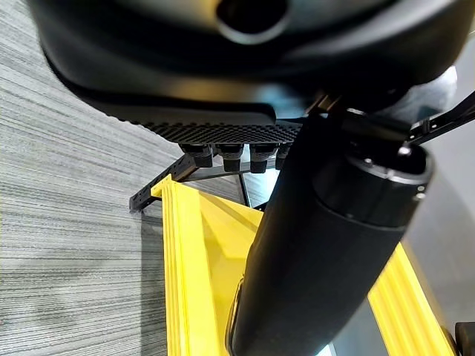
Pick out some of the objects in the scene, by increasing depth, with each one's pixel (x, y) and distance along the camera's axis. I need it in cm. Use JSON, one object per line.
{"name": "black metal stand", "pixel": [185, 169], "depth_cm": 57.8}
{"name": "yellow plastic bin", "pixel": [208, 238], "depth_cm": 58.8}

